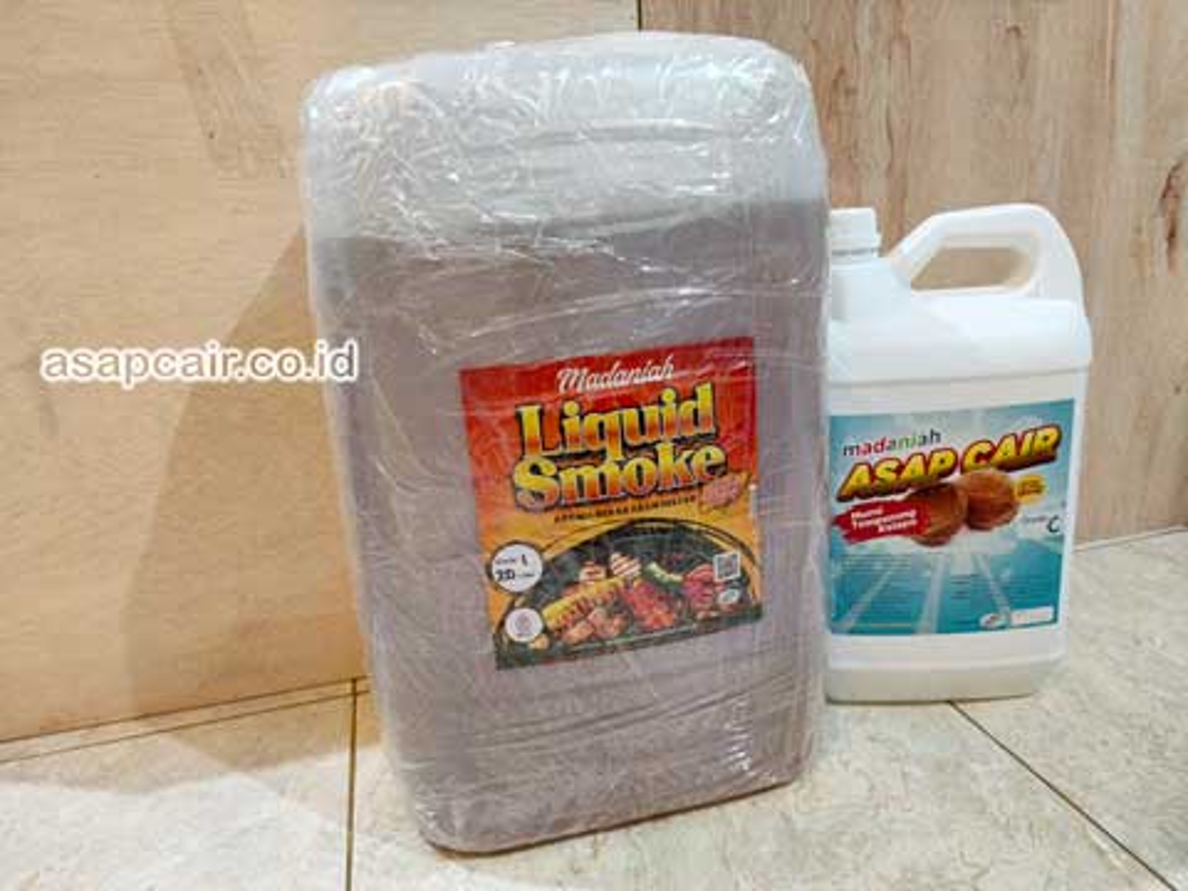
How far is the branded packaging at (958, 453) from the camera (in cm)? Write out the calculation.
Endpoints: (967, 207), (964, 699)
True span ≈ 33.7 cm
Span in pixels = √((967 − 964)² + (699 − 207)²) = 492 px
Focal length ≈ 790 px
Depth = focal length × true span / span in pixels = 790 × 33.7 / 492 = 54.1 cm
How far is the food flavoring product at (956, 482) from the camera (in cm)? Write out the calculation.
Endpoints: (959, 209), (956, 700)
True span ≈ 33.8 cm
Span in pixels = √((959 − 956)² + (700 − 209)²) = 491 px
Depth = focal length × true span / span in pixels = 790 × 33.8 / 491 = 54.4 cm
